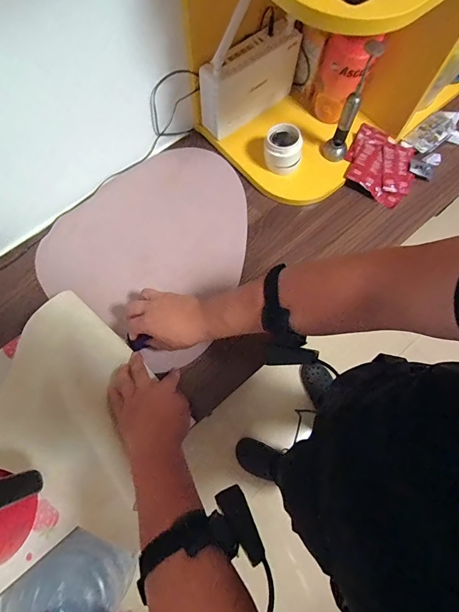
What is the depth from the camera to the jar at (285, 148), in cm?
65.6
